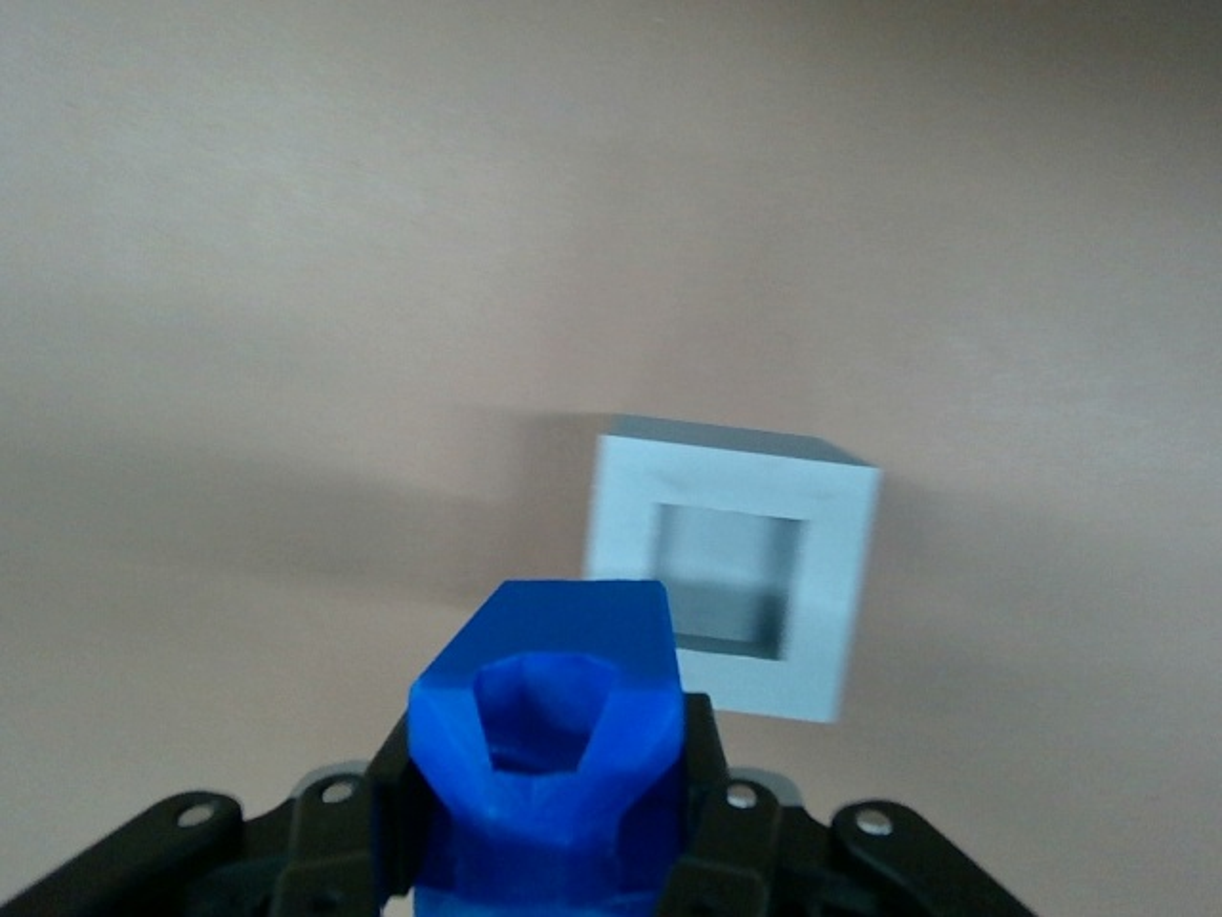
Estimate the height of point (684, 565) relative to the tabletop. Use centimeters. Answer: 6.5
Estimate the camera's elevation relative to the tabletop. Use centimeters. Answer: 31.5
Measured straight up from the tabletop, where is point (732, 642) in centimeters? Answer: 6.5
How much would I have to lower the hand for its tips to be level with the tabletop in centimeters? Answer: 17.0
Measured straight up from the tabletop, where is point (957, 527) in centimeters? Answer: 0.0
